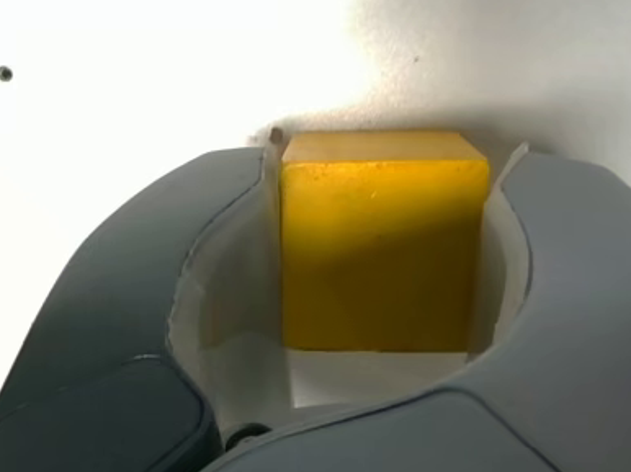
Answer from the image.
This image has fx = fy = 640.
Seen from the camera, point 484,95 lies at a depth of 152 mm.
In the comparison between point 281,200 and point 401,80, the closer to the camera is point 281,200.
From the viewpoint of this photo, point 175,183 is 109 mm away.
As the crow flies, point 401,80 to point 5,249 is 116 mm.
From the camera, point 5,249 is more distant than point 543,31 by 25 mm.
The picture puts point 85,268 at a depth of 90 mm.
